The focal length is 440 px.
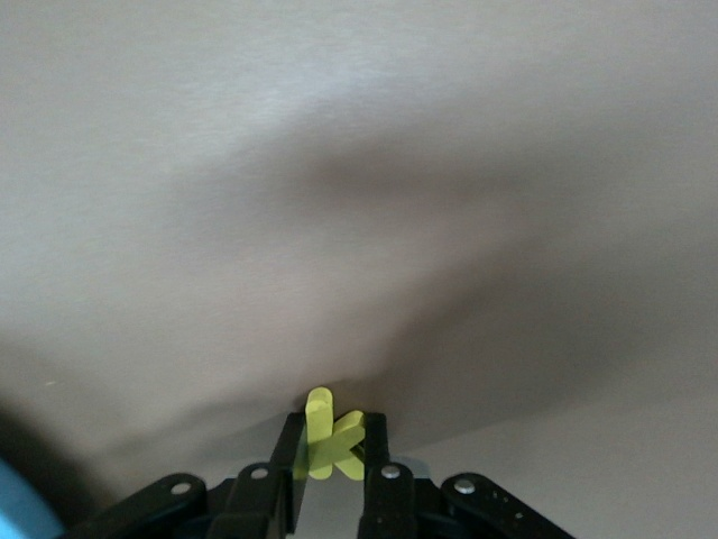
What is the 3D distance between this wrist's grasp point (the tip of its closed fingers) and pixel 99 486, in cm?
9.4

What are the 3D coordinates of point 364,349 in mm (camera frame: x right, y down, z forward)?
(1, 25, 146)

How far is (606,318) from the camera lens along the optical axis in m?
0.140

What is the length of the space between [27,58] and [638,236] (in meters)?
0.187

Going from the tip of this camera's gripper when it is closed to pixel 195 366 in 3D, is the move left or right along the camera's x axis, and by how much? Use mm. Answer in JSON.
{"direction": "left", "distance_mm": 48}

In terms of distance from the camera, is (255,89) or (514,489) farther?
(514,489)

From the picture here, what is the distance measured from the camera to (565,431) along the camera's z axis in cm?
15.3

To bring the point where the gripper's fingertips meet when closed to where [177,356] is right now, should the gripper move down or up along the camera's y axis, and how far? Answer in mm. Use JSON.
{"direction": "up", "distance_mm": 34}

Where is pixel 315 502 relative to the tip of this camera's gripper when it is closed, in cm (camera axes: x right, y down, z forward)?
(-0.8, 2.5, 0.2)

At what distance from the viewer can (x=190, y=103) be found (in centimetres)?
12.5

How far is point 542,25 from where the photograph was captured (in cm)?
11.6

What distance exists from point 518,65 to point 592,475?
14.3cm

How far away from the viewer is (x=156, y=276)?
141 mm

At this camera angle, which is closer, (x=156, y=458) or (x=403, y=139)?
(x=403, y=139)

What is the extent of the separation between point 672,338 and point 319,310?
0.381 feet

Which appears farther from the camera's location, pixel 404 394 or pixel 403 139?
pixel 404 394

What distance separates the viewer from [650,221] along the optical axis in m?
0.130

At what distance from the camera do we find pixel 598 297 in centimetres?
13.8

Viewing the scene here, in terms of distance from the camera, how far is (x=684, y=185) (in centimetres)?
12.7

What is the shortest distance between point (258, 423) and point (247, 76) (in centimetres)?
11.5

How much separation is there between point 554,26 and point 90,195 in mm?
144

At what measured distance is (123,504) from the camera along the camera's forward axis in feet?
0.336

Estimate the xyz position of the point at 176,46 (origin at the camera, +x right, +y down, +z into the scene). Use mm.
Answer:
(-52, -64, 121)

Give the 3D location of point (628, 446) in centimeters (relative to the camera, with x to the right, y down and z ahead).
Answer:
(9.5, 6.1, 15.4)

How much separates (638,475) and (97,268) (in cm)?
20.3
